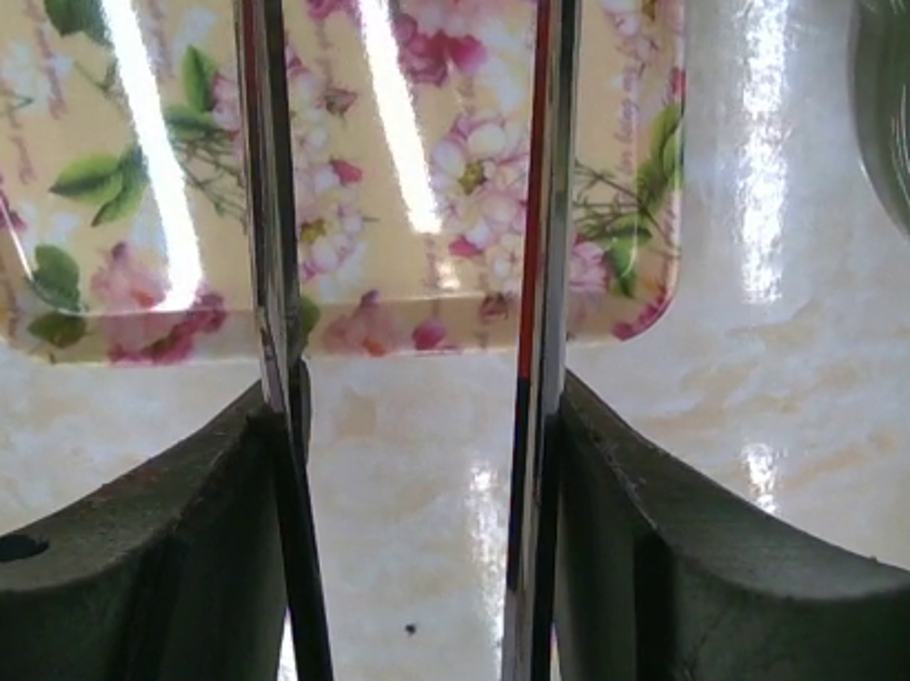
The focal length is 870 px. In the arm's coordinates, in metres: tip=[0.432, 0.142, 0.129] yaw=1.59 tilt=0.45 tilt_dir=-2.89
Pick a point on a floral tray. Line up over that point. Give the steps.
Floral tray: at (47, 18)
Going straight down, the gripper lands at: (468, 173)
Gap right in the picture: about -0.115 m
Gap up in the picture: about 0.040 m
Picture right, in the arm's axes = (cos(yaw), sin(yaw)) = (cos(1.59), sin(1.59)) = (-0.019, 1.000)
Picture up, in the arm's axes = (-sin(yaw), cos(yaw)) = (-1.000, -0.019)
Move = gap right * picture right + gap up * picture up = -0.115 * (-0.019, 1.000) + 0.040 * (-1.000, -0.019) = (-0.038, -0.116) m
Goal = tip + move = (0.432, 0.142) + (-0.038, -0.116) = (0.394, 0.026) m
Distance to move = sqrt((-0.038)^2 + (-0.116)^2) = 0.122 m
Lined up already (within 0.02 m)? 0.122 >= 0.02, so no
